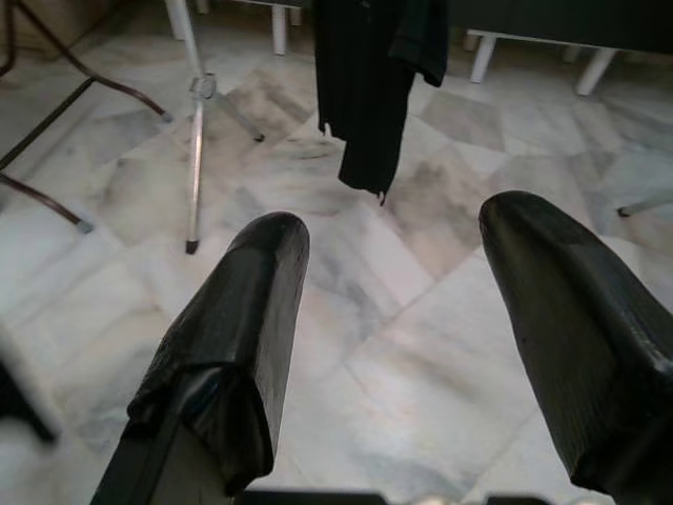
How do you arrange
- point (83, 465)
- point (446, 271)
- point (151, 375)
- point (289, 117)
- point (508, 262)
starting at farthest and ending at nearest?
point (289, 117)
point (446, 271)
point (83, 465)
point (508, 262)
point (151, 375)

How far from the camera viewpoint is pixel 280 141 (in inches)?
48.05

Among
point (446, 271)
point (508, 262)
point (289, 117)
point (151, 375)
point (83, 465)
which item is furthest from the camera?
point (289, 117)

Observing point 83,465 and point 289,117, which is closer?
point 83,465

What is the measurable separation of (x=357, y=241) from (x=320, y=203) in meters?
0.149

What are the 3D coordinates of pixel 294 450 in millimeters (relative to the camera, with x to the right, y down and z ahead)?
(-73, 365, 746)

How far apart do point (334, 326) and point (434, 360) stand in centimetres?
21.5

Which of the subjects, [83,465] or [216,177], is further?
[216,177]

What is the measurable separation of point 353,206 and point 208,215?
0.362m

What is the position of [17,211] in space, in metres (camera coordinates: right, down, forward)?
(-0.763, -0.078, 1.007)

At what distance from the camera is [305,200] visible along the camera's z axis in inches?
42.97

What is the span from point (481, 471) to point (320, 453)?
0.939 ft

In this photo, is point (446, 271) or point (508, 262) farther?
point (446, 271)

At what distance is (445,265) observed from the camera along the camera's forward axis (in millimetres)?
992

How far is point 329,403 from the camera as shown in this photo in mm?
799

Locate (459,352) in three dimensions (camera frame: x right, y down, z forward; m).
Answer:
(0.253, 0.223, 0.869)

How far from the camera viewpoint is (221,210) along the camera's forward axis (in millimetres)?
1050

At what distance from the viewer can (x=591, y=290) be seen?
63 mm

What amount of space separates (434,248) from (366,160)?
0.309 m

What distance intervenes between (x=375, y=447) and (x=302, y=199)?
23.91 inches

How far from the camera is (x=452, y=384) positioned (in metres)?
0.830

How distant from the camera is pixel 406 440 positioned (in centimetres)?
76.7

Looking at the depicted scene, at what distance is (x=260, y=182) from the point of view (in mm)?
1119
